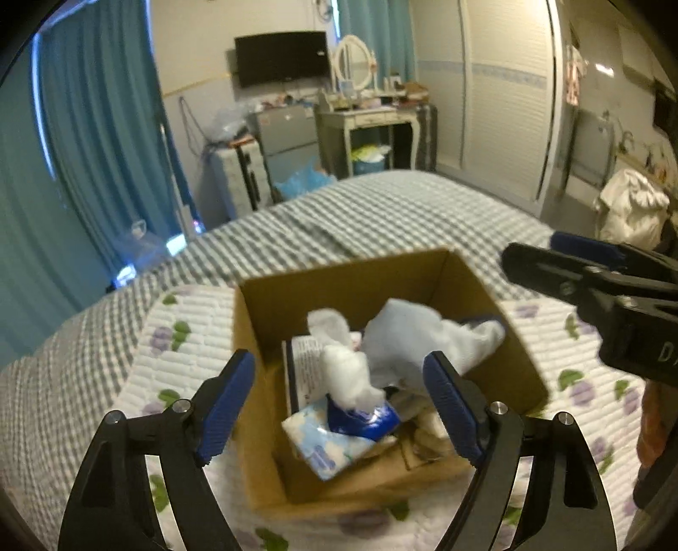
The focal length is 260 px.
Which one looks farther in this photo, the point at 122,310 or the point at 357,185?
the point at 357,185

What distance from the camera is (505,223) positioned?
1.371 ft

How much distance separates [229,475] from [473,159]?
8.619ft

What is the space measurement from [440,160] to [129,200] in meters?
2.832

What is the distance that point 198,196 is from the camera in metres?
1.731

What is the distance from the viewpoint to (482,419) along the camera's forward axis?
65 millimetres

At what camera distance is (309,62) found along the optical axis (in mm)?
1472

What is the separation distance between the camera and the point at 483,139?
5.784ft

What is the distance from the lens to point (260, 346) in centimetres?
26.7

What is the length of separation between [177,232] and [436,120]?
2.448 m

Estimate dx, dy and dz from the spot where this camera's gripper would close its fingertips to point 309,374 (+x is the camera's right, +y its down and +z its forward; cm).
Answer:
(-2.2, 4.0, 7.8)

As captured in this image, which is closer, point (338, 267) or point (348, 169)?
point (338, 267)

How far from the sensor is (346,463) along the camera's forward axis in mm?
149

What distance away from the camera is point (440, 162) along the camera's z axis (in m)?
2.300

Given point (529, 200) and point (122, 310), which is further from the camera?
point (529, 200)

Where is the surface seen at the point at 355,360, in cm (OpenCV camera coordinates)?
(1.3, 5.0, 16.6)

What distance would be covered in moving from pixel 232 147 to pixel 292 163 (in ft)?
1.445

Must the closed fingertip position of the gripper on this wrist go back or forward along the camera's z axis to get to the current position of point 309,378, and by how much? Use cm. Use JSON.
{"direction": "forward", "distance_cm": 7.5}

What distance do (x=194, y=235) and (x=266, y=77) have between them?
1311 mm

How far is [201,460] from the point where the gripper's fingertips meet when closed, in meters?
0.085

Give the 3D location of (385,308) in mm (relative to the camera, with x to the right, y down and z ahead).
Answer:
(41, 20, 215)

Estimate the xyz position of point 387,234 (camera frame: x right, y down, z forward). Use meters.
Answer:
(0.088, -0.085, 0.432)

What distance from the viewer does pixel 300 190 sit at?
140.7 centimetres

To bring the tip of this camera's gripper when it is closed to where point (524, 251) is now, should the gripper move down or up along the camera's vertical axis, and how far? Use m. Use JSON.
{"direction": "up", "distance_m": 0.049}

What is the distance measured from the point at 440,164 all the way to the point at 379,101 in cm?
95.7

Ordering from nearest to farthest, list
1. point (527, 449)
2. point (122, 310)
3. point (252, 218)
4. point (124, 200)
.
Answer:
point (527, 449) < point (122, 310) < point (252, 218) < point (124, 200)

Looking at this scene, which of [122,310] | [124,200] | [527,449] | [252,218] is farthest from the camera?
[124,200]
